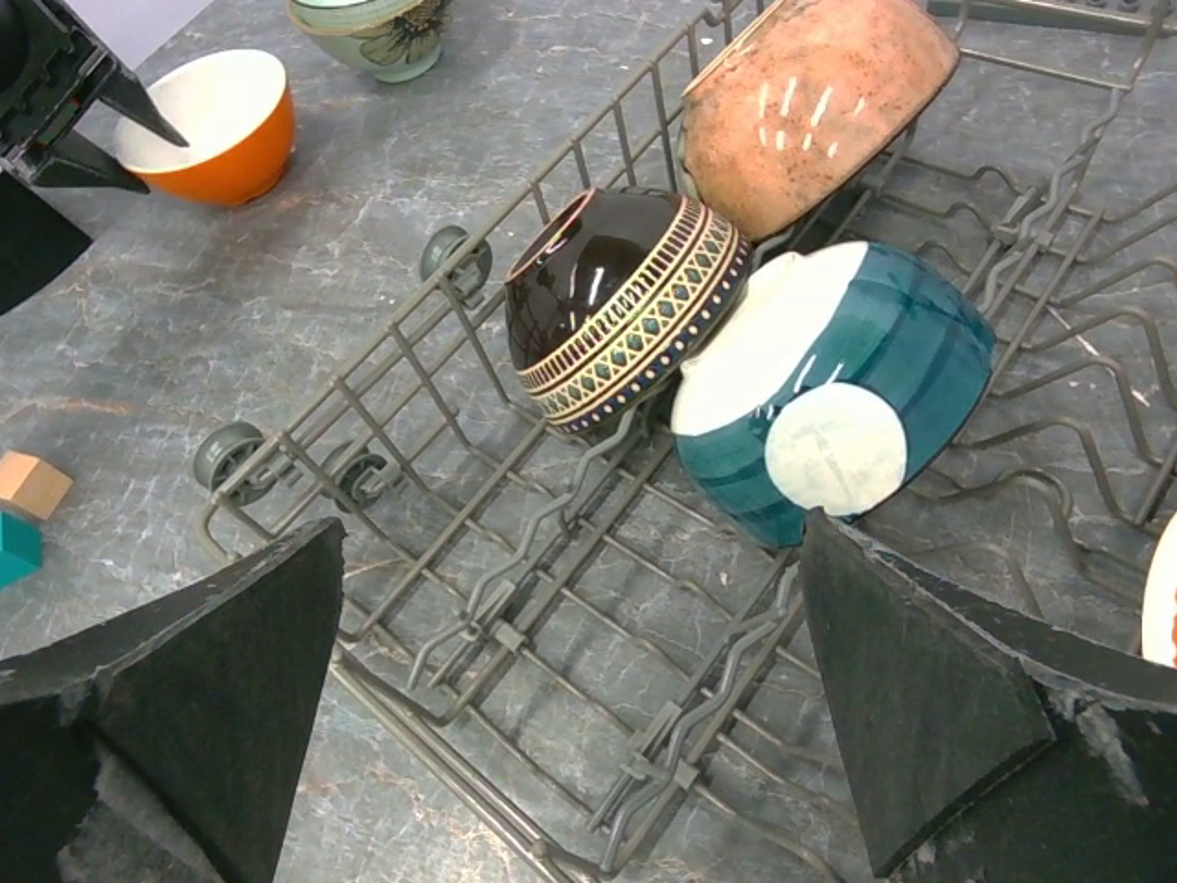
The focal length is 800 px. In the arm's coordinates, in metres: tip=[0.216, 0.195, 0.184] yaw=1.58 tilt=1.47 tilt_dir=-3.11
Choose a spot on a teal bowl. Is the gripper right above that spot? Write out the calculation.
Teal bowl: pixel (834, 385)
Spot straight below the gripper: (676, 742)
Offset right in the picture ~ 0.064 m
Offset up in the picture ~ 0.073 m
Picture right, in the arm's axes = (cos(yaw), sin(yaw)) = (cos(1.58), sin(1.58)) = (-0.009, 1.000)
Picture up, in the arm's axes = (-sin(yaw), cos(yaw)) = (-1.000, -0.009)
Move = offset right * picture right + offset up * picture up = 0.064 * (-0.009, 1.000) + 0.073 * (-1.000, -0.009) = (-0.074, 0.063) m
Goal = tip + move = (0.216, 0.195) + (-0.074, 0.063) = (0.142, 0.258) m
Length of the move = sqrt((-0.074)**2 + 0.063**2) = 0.097 m
Lined up (within 0.02 m)? 0.097 >= 0.02, so no
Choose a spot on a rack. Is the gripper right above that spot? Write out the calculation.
Rack: pixel (563, 606)
Spot straight below the gripper: (676, 742)
Offset right in the picture ~ -0.043 m
Offset up in the picture ~ 0.057 m
Picture right, in the arm's axes = (cos(yaw), sin(yaw)) = (cos(1.58), sin(1.58)) = (-0.009, 1.000)
Picture up, in the arm's axes = (-sin(yaw), cos(yaw)) = (-1.000, -0.009)
Move = offset right * picture right + offset up * picture up = -0.043 * (-0.009, 1.000) + 0.057 * (-1.000, -0.009) = (-0.057, -0.044) m
Goal = tip + move = (0.216, 0.195) + (-0.057, -0.044) = (0.159, 0.151) m
Length of the move = sqrt((-0.057)**2 + (-0.044)**2) = 0.072 m
Lined up (within 0.02 m)? 0.072 >= 0.02, so no
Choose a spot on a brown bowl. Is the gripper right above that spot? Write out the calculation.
Brown bowl: pixel (813, 91)
Spot straight below the gripper: (676, 742)
Offset right in the picture ~ 0.079 m
Offset up in the picture ~ 0.207 m
Picture right, in the arm's axes = (cos(yaw), sin(yaw)) = (cos(1.58), sin(1.58)) = (-0.009, 1.000)
Picture up, in the arm's axes = (-sin(yaw), cos(yaw)) = (-1.000, -0.009)
Move = offset right * picture right + offset up * picture up = 0.079 * (-0.009, 1.000) + 0.207 * (-1.000, -0.009) = (-0.208, 0.077) m
Goal = tip + move = (0.216, 0.195) + (-0.208, 0.077) = (0.008, 0.272) m
Length of the move = sqrt((-0.208)**2 + 0.077**2) = 0.222 m
Lined up (within 0.02 m)? 0.222 >= 0.02, so no
